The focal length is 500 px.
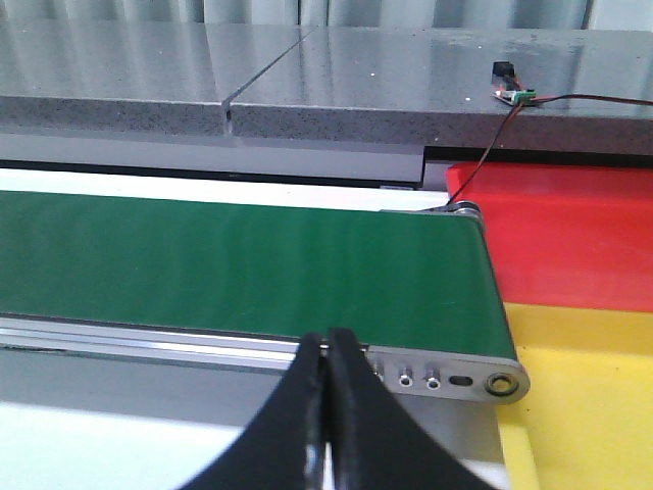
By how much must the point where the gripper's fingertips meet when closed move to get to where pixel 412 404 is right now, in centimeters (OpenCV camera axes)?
(5.3, 7.6, 20.0)

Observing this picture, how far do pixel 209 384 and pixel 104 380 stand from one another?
0.229 feet

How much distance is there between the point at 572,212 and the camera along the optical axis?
1.714 ft

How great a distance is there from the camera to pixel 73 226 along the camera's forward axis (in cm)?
37.2

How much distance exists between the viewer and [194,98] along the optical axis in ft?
1.888

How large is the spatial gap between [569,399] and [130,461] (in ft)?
0.863

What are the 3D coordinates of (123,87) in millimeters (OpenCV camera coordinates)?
(-244, -179, 620)

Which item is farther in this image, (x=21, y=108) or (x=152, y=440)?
(x=21, y=108)

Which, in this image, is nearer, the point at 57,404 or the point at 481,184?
the point at 57,404

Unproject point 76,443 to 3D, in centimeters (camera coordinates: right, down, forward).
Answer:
(-14.3, 12.2, 29.4)

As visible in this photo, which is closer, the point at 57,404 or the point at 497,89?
the point at 57,404

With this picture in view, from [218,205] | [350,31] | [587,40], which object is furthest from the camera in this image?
[350,31]

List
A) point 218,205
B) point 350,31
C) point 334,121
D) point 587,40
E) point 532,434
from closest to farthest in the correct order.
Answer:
1. point 532,434
2. point 218,205
3. point 334,121
4. point 587,40
5. point 350,31

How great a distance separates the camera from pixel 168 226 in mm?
371

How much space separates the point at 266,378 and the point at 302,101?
0.332 meters

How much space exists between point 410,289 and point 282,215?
0.411 feet

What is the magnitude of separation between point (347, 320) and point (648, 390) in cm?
20.2

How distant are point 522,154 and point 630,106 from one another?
0.116 meters

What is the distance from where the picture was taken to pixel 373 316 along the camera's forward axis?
280 mm

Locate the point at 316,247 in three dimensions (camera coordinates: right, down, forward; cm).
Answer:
(-0.4, 1.0, 34.3)

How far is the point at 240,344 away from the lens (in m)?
0.268

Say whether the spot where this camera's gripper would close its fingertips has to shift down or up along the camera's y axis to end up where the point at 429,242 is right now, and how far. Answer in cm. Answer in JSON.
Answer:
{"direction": "up", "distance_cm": 2.6}

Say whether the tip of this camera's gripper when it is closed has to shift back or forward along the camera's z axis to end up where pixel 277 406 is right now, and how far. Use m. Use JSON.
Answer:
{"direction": "back", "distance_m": 0.035}

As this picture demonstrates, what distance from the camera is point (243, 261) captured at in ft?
1.078

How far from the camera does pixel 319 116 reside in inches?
21.43

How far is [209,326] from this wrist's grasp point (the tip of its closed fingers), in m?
0.171

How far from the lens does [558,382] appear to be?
0.326 m
